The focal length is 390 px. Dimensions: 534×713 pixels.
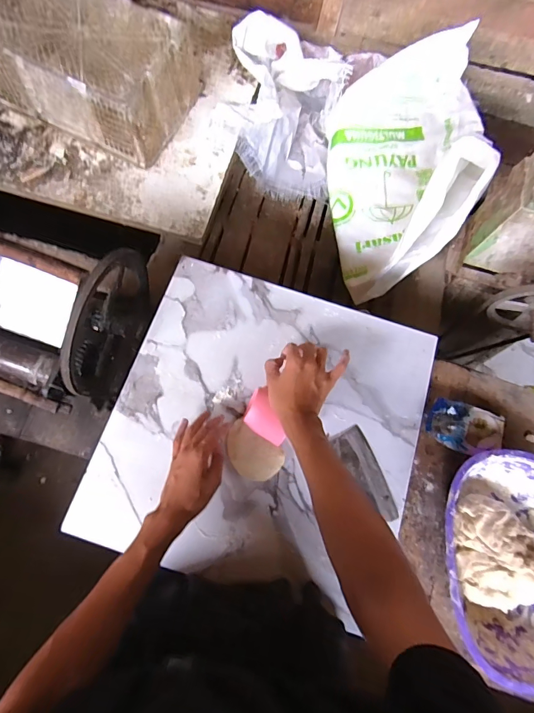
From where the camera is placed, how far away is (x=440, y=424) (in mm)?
649

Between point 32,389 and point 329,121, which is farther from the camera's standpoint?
point 329,121

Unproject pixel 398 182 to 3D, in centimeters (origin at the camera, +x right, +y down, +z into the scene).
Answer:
(36.3, -48.1, 107.0)

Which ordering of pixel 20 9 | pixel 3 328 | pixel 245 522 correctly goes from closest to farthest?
pixel 245 522, pixel 3 328, pixel 20 9

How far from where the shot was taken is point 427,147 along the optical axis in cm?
110.5

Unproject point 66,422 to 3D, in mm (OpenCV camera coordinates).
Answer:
(-435, 143, 841)

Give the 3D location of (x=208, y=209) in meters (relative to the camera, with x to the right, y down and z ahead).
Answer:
(-0.151, -0.381, 1.004)

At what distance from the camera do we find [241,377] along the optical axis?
2.181ft

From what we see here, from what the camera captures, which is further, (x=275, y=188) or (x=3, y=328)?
(x=275, y=188)

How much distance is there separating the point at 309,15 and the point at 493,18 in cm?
54.4

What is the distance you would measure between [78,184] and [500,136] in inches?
52.53

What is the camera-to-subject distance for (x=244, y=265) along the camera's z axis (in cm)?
116.6

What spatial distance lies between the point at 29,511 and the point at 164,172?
124.0 cm

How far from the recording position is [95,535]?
57.6 centimetres

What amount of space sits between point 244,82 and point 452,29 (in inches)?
23.32

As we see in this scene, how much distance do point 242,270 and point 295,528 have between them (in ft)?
2.550

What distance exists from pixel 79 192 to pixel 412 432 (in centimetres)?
97.2

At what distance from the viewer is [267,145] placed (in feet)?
3.770

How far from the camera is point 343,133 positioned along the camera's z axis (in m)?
1.070

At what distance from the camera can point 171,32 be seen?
3.110 ft

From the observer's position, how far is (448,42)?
1.082 m

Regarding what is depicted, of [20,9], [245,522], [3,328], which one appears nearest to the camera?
[245,522]

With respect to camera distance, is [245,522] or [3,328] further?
[3,328]
